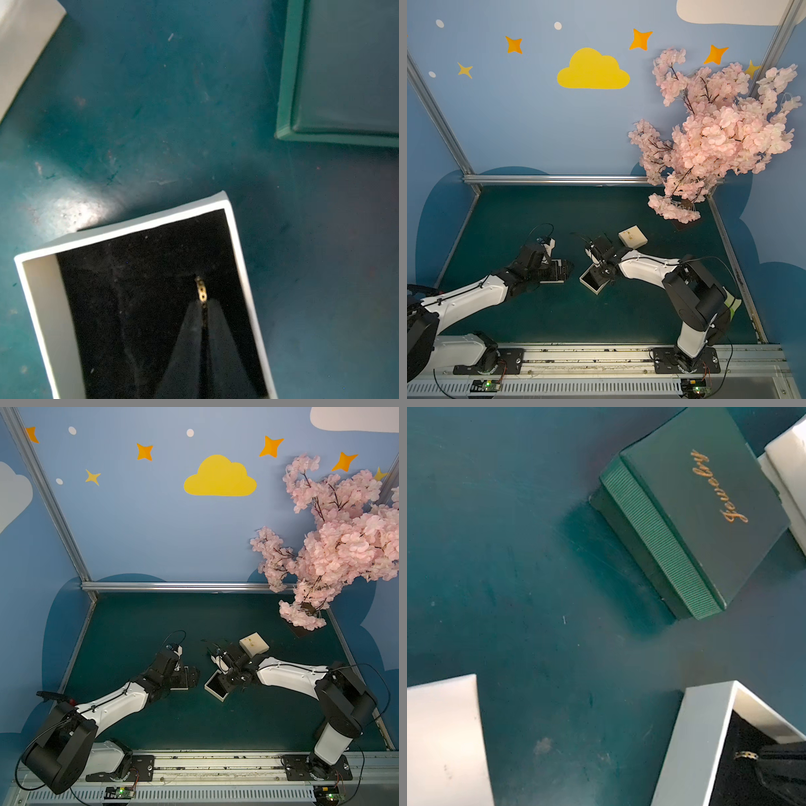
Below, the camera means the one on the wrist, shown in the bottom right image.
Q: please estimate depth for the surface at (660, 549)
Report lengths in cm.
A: 18.9
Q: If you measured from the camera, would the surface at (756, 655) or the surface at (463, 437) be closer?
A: surface at (463, 437)
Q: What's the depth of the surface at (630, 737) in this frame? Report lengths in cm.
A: 18.1
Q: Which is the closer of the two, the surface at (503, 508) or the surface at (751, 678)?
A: surface at (503, 508)
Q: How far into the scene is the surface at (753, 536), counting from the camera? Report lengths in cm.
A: 20.7
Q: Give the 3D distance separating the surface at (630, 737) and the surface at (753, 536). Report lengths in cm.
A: 11.5
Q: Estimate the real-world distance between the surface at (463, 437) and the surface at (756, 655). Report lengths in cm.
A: 19.8
